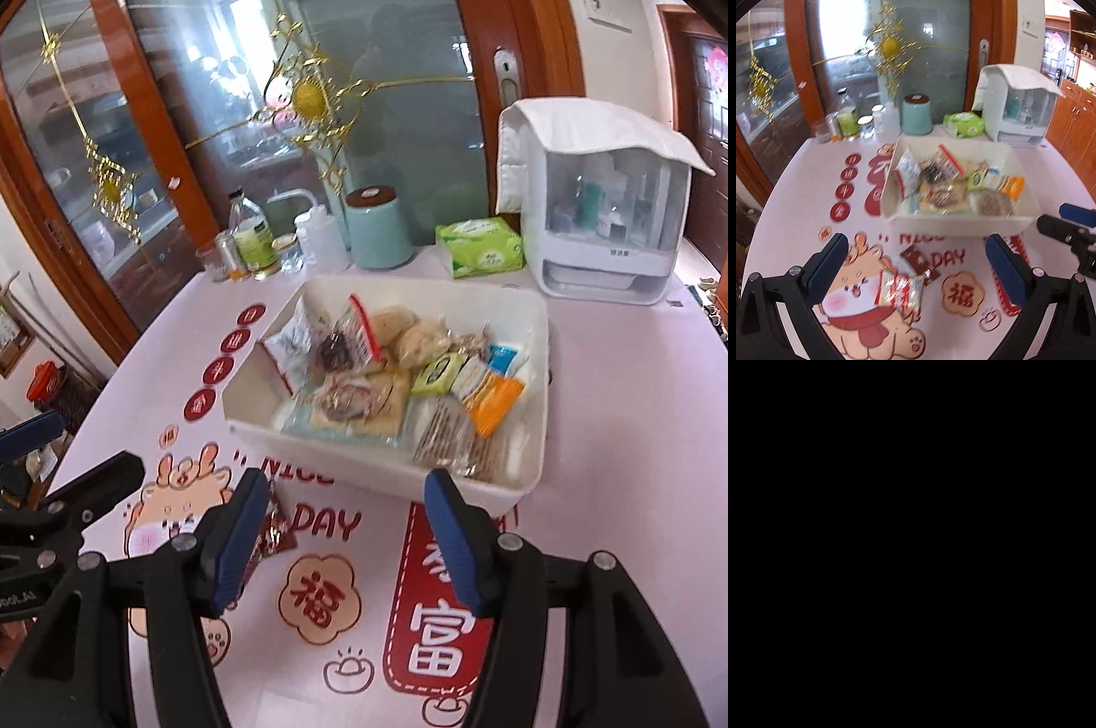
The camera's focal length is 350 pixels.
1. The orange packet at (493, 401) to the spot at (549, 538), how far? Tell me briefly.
Around 14.6 centimeters, point to point.
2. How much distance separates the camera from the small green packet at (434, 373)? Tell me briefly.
Close to 36.7 centimeters.
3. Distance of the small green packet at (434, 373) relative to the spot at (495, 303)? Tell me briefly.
Best guess: 11.8 centimeters.
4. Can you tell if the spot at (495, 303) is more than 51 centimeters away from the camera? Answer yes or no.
No.
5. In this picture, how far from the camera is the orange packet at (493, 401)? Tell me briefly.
Roughly 26.7 centimeters from the viewpoint.
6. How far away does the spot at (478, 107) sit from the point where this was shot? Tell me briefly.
Around 44.7 centimeters.
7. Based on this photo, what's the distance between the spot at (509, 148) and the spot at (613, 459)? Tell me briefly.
My estimate is 46.1 centimeters.
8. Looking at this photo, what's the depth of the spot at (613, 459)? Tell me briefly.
The spot at (613, 459) sits about 28.5 centimeters away.
